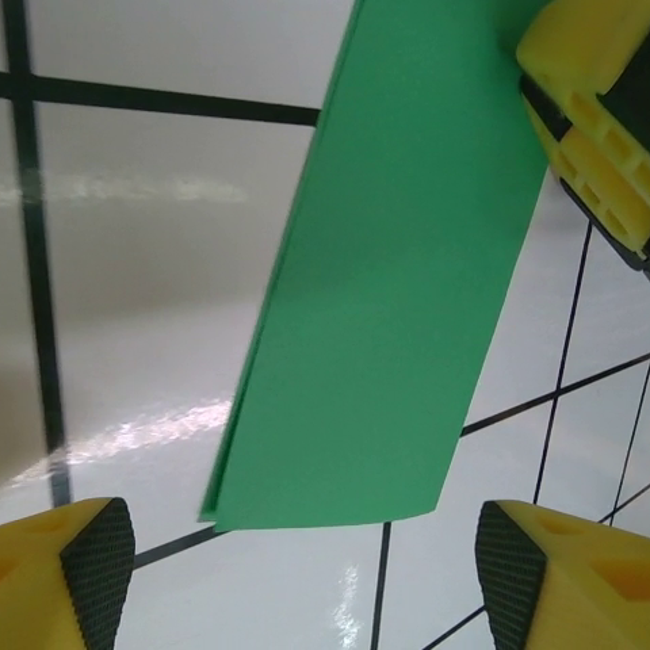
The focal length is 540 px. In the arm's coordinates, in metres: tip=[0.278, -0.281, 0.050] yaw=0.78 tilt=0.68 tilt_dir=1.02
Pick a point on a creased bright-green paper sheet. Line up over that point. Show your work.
Creased bright-green paper sheet: at (417, 190)
Going straight down, the gripper lands at: (195, 433)
Error right in the picture ≈ 0.070 m
Error up in the picture ≈ 0.052 m
Picture right, in the arm's axes = (cos(yaw), sin(yaw)) = (cos(0.78), sin(0.78)) = (0.711, 0.703)
Picture up, in the arm's axes = (-sin(yaw), cos(yaw)) = (-0.703, 0.711)
Move = error right × picture right + error up × picture up = 0.070 × (0.711, 0.703) + 0.052 × (-0.703, 0.711) = (0.013, 0.086) m
New position = tip + move = (0.278, -0.281) + (0.013, 0.086) = (0.291, -0.195) m
Length of the move = √(0.013² + 0.086²) = 0.087 m
Lined up already (within 0.02 m)? 0.087 ≥ 0.02, so no
